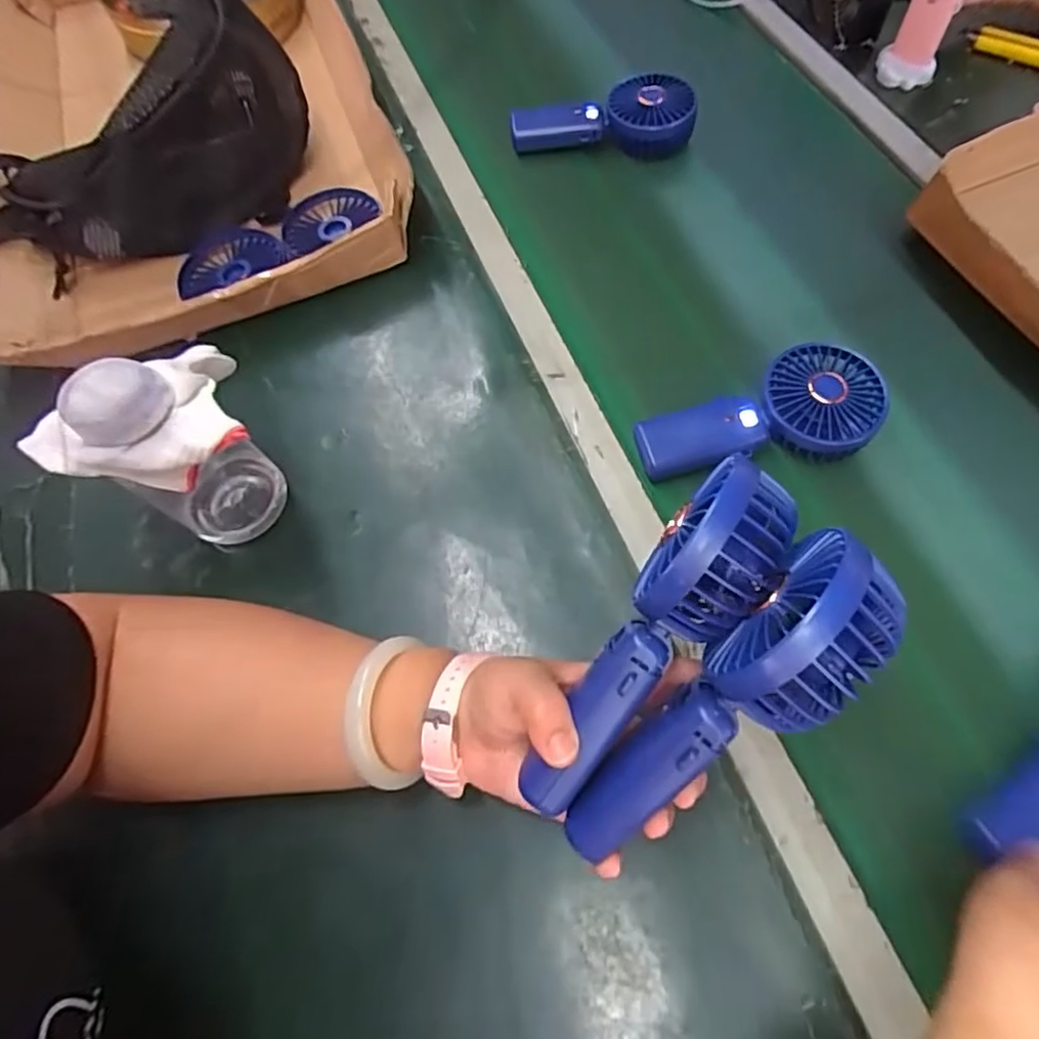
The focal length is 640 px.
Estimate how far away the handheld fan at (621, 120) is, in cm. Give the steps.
Edges: (510, 116), (697, 116)
Real size: about 19.1 cm
Size in pixels = 697 - 510 = 187 px
Depth = focal length * real size / size in pixels = 640 * 19.1 / 187 = 65.4 cm
